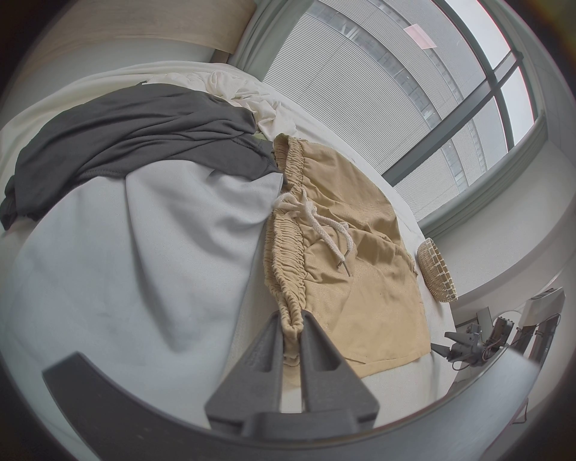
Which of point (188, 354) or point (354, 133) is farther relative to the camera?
point (354, 133)

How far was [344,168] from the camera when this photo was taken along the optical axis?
27.8cm

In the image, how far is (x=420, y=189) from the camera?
1.194 m

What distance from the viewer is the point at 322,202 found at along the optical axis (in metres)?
0.225

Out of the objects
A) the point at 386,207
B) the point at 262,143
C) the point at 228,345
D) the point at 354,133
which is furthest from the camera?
the point at 354,133

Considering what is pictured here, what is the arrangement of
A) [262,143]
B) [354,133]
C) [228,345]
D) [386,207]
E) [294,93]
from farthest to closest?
[354,133] → [294,93] → [386,207] → [262,143] → [228,345]

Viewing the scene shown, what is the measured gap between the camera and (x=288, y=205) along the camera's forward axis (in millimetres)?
154

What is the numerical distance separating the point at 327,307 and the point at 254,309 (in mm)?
60

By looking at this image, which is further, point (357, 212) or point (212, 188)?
point (357, 212)

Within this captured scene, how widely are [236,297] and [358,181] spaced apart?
0.989ft

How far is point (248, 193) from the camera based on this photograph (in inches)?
5.60

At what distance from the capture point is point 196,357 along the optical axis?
0.234 ft

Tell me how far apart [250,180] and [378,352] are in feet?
0.862

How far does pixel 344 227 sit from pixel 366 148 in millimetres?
1294

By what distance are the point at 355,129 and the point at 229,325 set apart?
1.367m

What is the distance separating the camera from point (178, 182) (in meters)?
0.099

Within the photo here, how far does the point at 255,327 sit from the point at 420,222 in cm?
198.9

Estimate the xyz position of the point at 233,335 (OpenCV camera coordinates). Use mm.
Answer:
(-40, 77, 98)

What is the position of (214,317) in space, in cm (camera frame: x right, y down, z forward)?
(-4.9, 5.9, 9.1)

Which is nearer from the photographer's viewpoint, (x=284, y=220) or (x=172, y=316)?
(x=172, y=316)

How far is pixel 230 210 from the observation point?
12.5 cm

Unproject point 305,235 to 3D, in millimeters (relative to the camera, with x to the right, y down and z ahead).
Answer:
(17, 4, 146)

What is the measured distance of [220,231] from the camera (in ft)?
0.378
